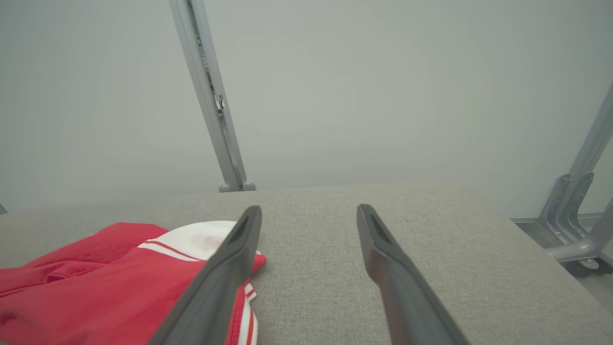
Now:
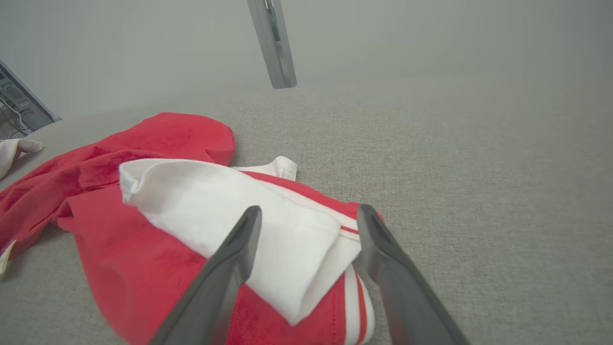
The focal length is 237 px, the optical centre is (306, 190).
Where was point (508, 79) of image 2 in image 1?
[390, 191]
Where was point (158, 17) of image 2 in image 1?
[123, 123]
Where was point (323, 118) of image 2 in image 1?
hidden
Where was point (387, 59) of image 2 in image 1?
[318, 163]
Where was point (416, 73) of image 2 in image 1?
[342, 173]
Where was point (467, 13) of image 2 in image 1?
[371, 134]
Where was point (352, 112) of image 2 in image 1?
[279, 220]
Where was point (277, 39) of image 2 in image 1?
[229, 146]
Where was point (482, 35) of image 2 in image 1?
[384, 148]
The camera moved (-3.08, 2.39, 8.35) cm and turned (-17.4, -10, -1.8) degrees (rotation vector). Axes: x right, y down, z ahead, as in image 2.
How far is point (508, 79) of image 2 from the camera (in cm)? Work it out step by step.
Match in image 1: (390, 191)
Lens distortion: too large to triangulate
Depth ≈ 28.0 cm
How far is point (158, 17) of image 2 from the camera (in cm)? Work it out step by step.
Match in image 1: (123, 123)
Lens distortion: too large to triangulate
Depth ≈ 57.3 cm
